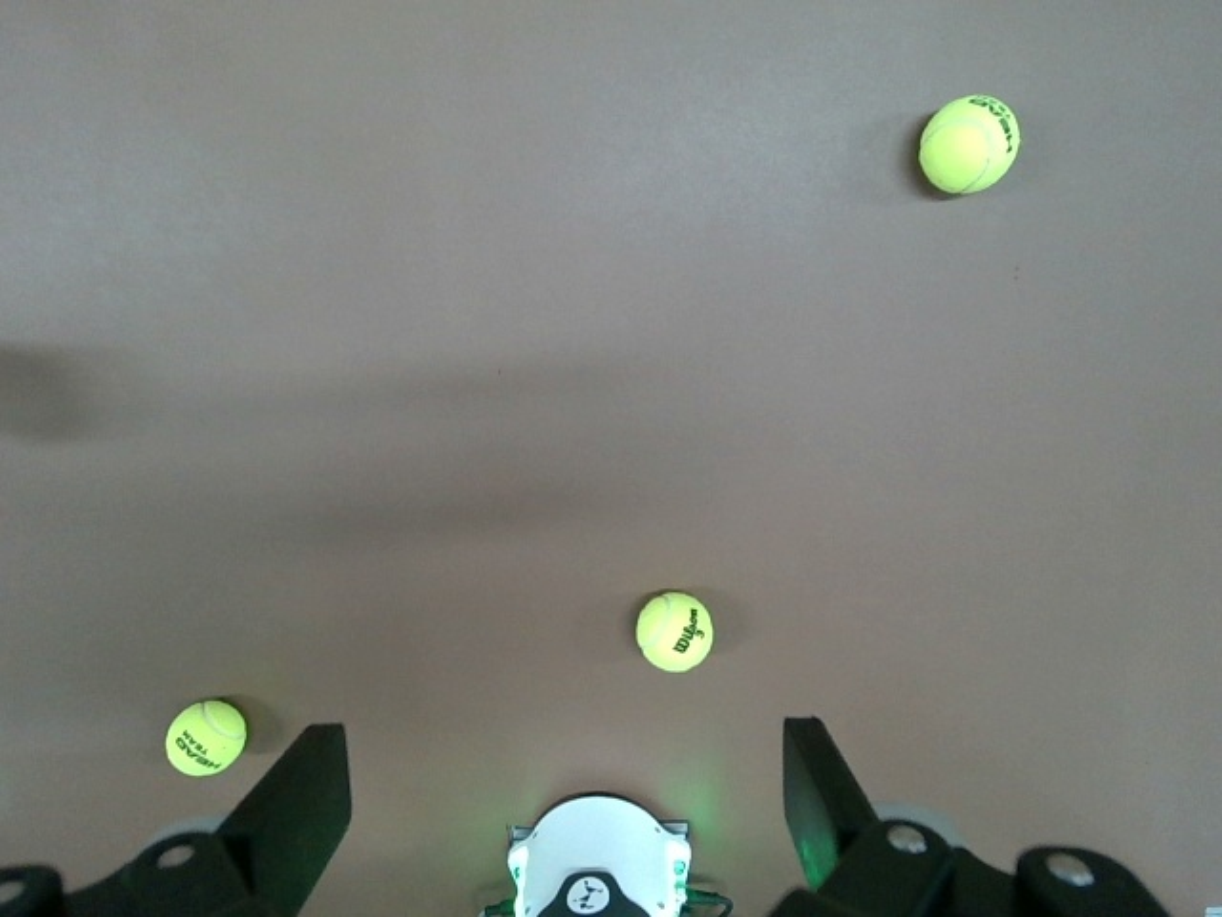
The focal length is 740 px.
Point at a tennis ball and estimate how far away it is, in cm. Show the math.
Position in the image: (969, 142)
Edges: (937, 112), (1002, 177)
Span in the image = sqrt((1002 - 937)^2 + (177 - 112)^2) = 92 px
Physical span: about 6.6 cm
Depth = focal length * physical span / span in the image = 740 * 6.6 / 92 = 53.1 cm
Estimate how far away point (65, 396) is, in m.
0.648
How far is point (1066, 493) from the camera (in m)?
0.654
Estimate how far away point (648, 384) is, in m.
0.635
